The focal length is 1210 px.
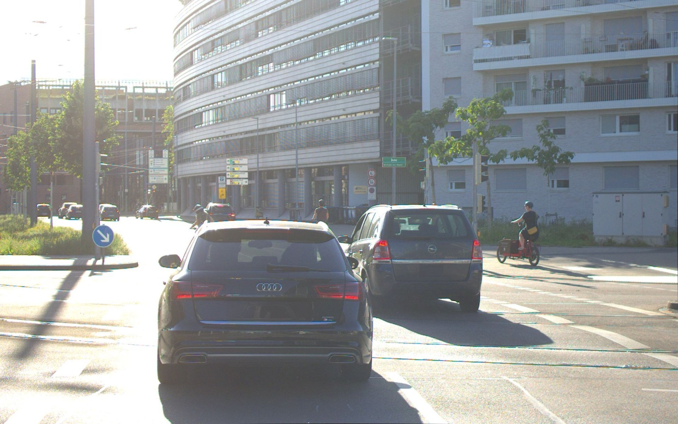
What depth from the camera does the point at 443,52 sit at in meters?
76.7

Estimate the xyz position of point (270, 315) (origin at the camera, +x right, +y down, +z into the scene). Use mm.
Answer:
(-510, 827, 9327)

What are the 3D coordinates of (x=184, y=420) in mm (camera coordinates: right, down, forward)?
(-1120, 1555, 8898)

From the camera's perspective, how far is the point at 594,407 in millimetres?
9655

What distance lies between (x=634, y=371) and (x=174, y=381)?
511cm

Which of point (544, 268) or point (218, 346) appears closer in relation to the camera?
point (218, 346)

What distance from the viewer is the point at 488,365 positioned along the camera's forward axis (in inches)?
505

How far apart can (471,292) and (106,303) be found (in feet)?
22.4

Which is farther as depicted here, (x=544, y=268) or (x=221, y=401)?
(x=544, y=268)

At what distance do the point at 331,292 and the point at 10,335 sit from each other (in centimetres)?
766

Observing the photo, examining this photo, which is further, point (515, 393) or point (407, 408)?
point (515, 393)

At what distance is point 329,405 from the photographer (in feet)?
31.9

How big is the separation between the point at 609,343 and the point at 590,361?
1.53 metres

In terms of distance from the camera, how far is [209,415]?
30.3 ft

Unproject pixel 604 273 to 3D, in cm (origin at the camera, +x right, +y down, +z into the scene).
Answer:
(704, 171, 3180)

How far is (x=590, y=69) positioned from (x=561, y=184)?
7107 millimetres

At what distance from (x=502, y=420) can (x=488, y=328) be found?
7204 mm

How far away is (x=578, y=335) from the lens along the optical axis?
15.2m

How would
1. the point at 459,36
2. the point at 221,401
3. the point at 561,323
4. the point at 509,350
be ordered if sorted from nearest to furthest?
1. the point at 221,401
2. the point at 509,350
3. the point at 561,323
4. the point at 459,36

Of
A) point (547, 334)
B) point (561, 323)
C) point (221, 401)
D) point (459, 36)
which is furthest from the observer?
point (459, 36)

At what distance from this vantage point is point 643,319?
17632mm

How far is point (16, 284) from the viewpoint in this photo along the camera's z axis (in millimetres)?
25028

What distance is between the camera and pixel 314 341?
924 centimetres
